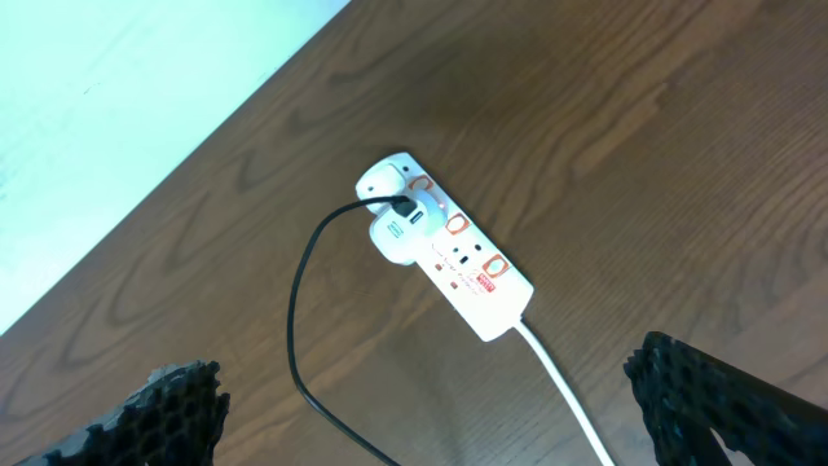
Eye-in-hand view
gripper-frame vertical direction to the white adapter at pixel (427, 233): Down.
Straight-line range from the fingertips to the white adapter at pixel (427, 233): 285 millimeters.
